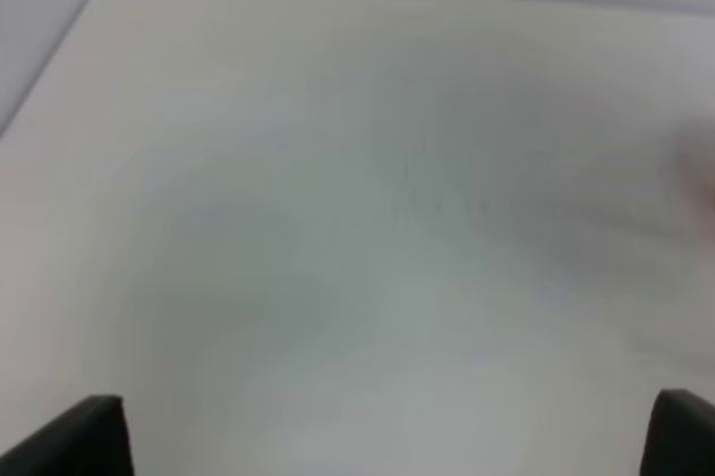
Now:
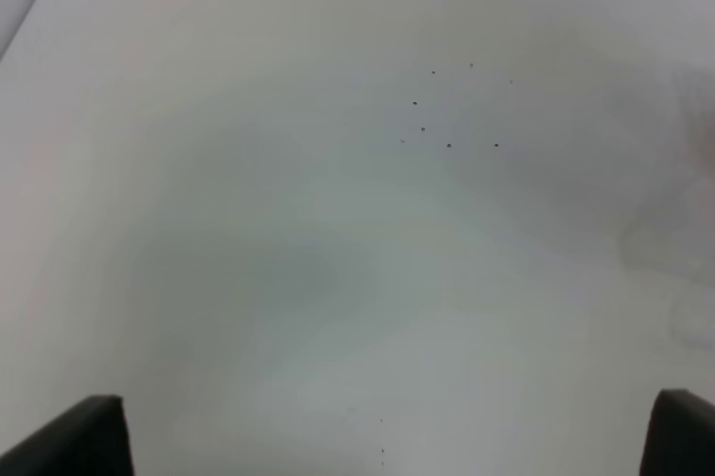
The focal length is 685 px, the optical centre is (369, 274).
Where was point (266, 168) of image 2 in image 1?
[265, 225]
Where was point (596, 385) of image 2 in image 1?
[584, 439]
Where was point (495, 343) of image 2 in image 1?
[486, 397]
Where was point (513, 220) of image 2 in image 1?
[503, 276]
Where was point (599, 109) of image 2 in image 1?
[584, 171]
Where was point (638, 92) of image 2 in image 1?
[620, 155]
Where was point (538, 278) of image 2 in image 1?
[527, 333]
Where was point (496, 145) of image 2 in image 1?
[486, 204]
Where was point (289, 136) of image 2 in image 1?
[287, 195]
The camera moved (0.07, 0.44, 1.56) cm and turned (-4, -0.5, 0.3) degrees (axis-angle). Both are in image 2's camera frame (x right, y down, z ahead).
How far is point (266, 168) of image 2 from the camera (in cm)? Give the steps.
Match in image 1: (265, 225)
Lens distortion: small
Without the rotation = (265, 225) rotated by (4, 0.5, -0.3) degrees = (270, 177)
Disparity in y = 177 - 168 = 9 px, too small to triangulate
Depth ≈ 48.3 cm
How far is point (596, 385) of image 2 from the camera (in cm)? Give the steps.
Match in image 1: (584, 439)
Lens distortion: small
Without the rotation = (584, 439) rotated by (4, 0.5, -0.3) degrees = (588, 388)
Disparity in x = 588 - 596 = -8 px, too small to triangulate
Depth ≈ 41.4 cm
